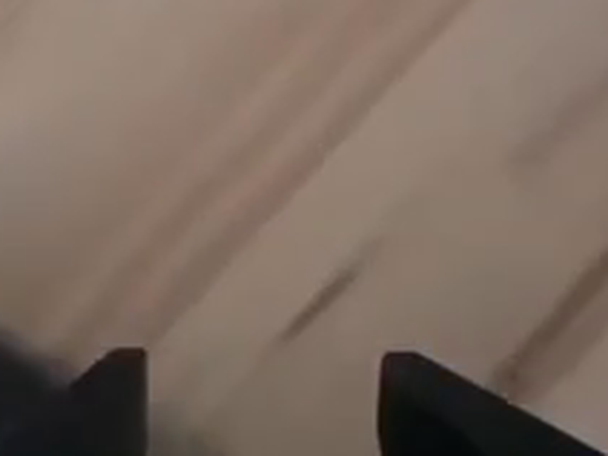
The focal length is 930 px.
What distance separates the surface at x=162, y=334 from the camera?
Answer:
21.5 cm
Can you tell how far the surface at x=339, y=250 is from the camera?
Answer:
21.3 cm
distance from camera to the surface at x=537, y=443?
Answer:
8.3 cm
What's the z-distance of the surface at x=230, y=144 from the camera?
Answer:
22.5 cm
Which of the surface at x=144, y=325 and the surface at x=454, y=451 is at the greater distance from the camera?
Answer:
the surface at x=144, y=325
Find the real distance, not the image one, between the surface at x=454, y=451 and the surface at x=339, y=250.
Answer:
12.9 cm
